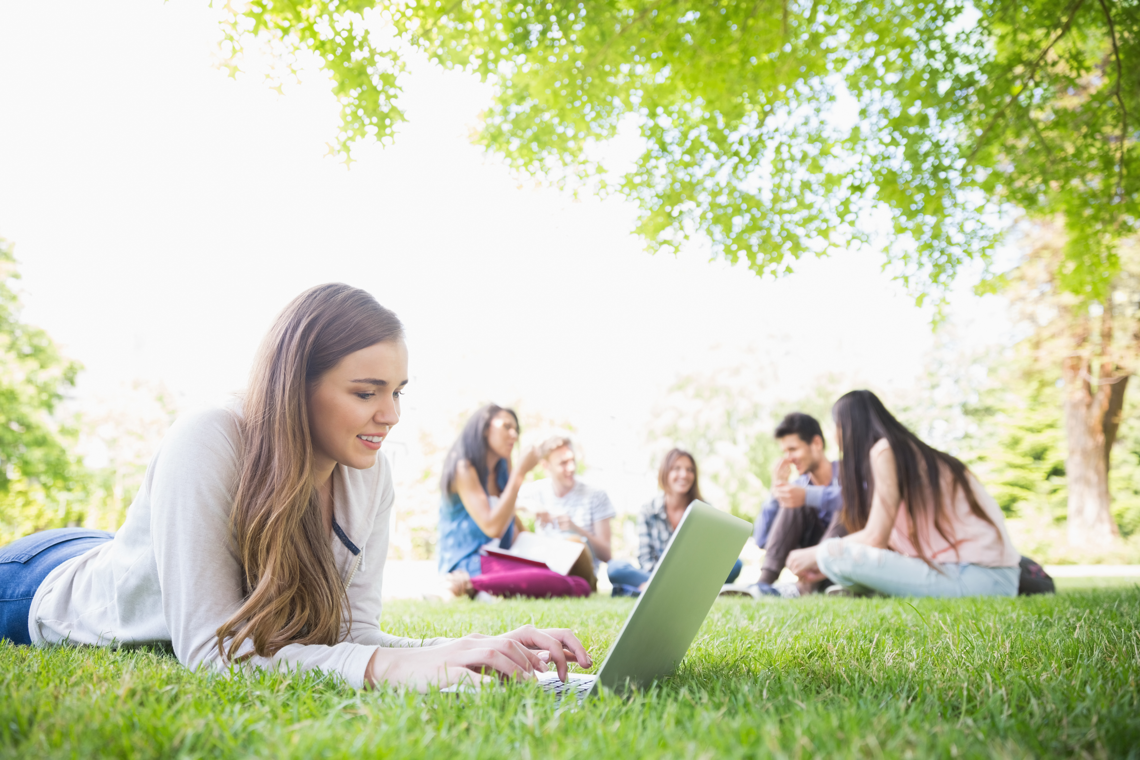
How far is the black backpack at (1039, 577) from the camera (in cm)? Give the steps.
Edges: (1021, 555), (1021, 595)
Actual size ≈ 29.6 cm
Size in the image = 595 - 555 = 40 px
Focal length ≈ 750 px
Distance from the camera = focal length · actual size / size in the image = 750 · 29.6 / 40 = 555.0 cm
